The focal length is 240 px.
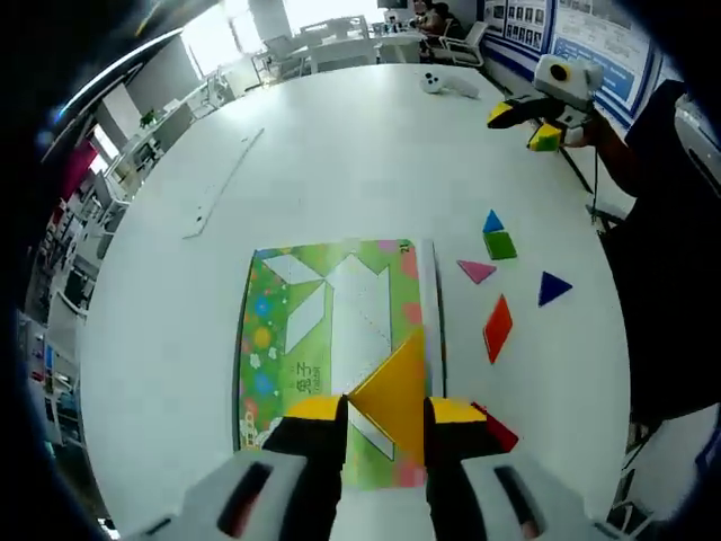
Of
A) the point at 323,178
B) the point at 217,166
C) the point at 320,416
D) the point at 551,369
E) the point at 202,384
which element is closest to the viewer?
the point at 320,416

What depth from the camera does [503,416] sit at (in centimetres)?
16.3

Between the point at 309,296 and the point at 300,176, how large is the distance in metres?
0.203

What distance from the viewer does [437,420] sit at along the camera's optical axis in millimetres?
82

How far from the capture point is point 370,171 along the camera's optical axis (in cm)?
28.6

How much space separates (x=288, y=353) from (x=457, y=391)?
142mm

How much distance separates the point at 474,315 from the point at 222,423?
274 millimetres

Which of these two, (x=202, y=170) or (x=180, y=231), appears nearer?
(x=180, y=231)

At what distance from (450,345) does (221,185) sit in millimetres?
434

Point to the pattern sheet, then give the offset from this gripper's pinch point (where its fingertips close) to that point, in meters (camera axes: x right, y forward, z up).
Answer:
(327,338), offset (-0.038, 0.057, 0.012)

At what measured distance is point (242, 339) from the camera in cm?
18.5

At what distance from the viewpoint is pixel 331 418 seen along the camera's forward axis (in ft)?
0.278

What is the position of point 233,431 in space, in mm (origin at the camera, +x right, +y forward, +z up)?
(-127, 154, -124)

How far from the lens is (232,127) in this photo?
445mm

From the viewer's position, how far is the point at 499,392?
0.172 m

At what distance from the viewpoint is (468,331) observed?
0.196 meters

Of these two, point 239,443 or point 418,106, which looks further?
point 418,106

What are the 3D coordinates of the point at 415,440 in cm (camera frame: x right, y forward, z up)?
(2.1, 11.4, -8.5)
